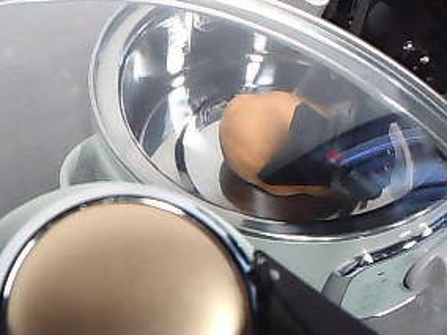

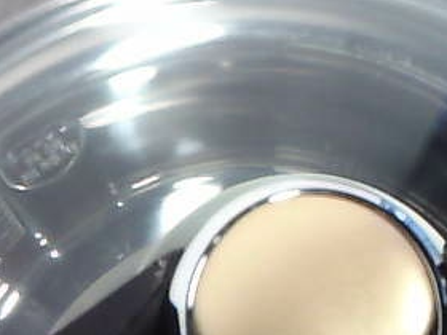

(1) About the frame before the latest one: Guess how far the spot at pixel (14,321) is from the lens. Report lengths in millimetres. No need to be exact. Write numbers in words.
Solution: One hundred four millimetres.
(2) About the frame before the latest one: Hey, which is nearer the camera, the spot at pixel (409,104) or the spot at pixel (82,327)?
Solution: The spot at pixel (82,327).
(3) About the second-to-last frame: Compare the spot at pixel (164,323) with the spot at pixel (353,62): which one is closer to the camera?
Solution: The spot at pixel (164,323).
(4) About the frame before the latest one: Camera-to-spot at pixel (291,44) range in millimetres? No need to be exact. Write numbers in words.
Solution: One hundred ninety-eight millimetres.
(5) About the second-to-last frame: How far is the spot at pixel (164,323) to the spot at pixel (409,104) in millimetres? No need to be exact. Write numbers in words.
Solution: One hundred thirteen millimetres.
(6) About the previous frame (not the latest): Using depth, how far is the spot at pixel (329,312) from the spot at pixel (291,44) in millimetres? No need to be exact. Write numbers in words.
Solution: One hundred five millimetres.
